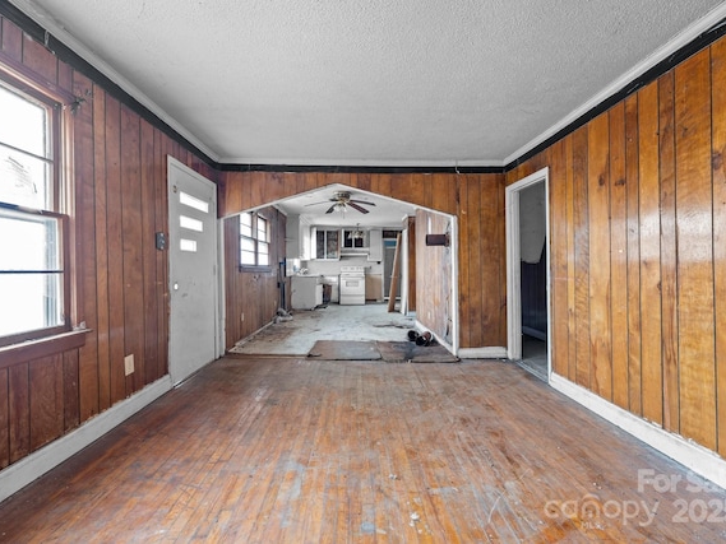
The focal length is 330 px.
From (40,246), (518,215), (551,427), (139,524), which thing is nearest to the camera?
(139,524)

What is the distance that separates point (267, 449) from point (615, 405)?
2.37 meters

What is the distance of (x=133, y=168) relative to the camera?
7.94 ft

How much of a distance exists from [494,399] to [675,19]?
8.67 ft

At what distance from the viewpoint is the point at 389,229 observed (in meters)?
10.3

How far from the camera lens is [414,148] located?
11.7 ft

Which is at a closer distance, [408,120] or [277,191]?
[408,120]

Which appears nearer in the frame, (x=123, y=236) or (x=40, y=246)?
(x=40, y=246)

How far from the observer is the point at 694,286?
1.78 metres

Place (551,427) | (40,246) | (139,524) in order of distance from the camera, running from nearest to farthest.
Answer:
(139,524) < (40,246) < (551,427)

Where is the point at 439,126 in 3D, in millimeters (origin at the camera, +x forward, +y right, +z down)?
(3014, 702, -1335)

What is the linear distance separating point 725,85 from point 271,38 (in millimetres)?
2323

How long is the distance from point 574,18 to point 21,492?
3.61 m

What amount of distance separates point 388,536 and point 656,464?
5.29 feet

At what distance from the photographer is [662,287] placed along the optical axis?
1963 millimetres

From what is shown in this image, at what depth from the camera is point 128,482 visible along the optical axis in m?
1.65

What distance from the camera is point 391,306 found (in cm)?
800

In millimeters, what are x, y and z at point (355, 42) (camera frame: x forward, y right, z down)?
(1847, -44, -1294)

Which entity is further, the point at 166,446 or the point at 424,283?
the point at 424,283

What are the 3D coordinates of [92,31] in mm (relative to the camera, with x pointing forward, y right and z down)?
(1785, -1481, -1319)

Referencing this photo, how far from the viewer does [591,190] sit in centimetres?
256

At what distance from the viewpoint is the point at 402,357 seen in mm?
3985

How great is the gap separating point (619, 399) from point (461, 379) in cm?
127
